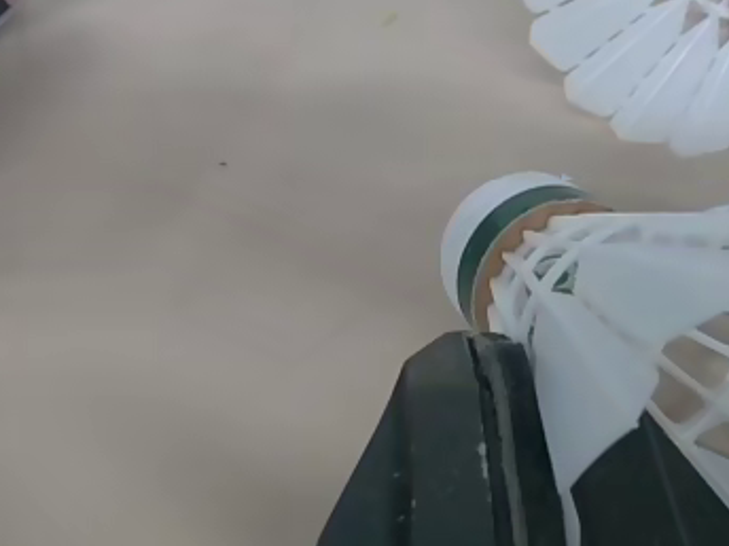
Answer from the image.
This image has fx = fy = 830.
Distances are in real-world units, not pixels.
distance from the spot at pixel column 615, row 157 to the spot at pixel column 1, row 7 is roughly 0.30 m
A string stretched from the spot at pixel column 196, row 227 to the spot at pixel column 651, row 34 would measure 0.10 m.
The camera sees the spot at pixel column 1, row 7 at a depth of 0.36 m.
